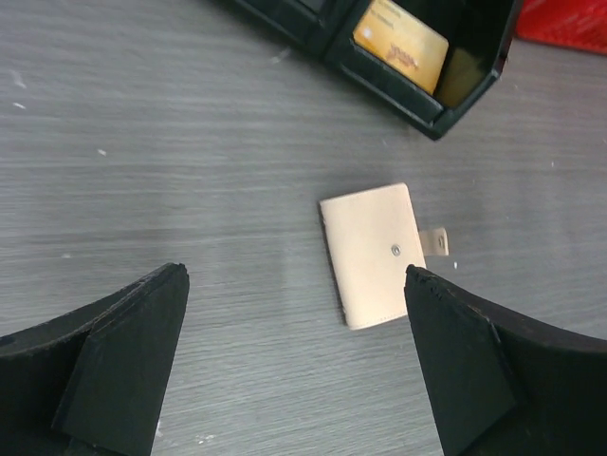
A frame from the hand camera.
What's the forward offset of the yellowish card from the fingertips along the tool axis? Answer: around 26 cm
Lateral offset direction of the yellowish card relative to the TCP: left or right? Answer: right
